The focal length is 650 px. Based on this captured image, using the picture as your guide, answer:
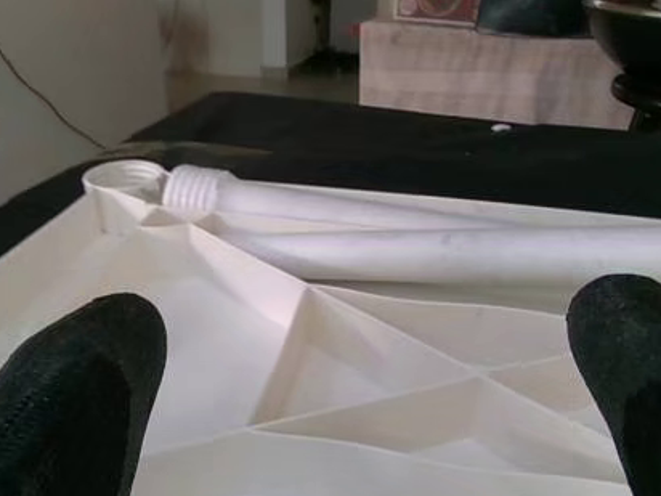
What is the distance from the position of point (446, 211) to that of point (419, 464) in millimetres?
219

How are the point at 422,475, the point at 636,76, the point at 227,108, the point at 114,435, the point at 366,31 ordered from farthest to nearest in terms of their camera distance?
the point at 366,31
the point at 636,76
the point at 227,108
the point at 422,475
the point at 114,435

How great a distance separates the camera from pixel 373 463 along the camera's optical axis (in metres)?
0.221

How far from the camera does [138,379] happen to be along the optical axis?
88 millimetres

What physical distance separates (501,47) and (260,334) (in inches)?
40.66

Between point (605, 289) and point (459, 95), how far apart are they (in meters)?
1.216

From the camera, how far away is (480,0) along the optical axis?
117.0 cm

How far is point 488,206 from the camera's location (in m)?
0.408

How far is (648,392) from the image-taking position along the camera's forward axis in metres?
0.081

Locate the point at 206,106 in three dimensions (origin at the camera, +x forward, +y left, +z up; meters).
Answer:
(0.715, 0.138, 0.156)

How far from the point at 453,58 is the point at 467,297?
98.4 cm

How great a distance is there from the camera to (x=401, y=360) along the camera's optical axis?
0.919 feet

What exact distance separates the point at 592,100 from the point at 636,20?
0.310m

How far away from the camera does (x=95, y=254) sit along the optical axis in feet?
1.255

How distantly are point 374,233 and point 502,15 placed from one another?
954 mm

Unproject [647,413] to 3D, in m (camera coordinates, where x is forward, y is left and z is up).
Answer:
(0.082, -0.039, -0.021)

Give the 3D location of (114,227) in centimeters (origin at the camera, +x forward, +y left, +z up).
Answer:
(41.2, 13.8, 1.3)

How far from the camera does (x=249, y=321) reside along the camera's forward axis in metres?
0.330

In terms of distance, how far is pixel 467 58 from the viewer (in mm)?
1224

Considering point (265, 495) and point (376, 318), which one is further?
point (376, 318)

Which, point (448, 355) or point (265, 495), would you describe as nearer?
point (265, 495)

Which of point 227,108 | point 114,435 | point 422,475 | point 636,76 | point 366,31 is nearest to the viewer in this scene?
point 114,435

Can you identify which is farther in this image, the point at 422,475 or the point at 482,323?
the point at 482,323
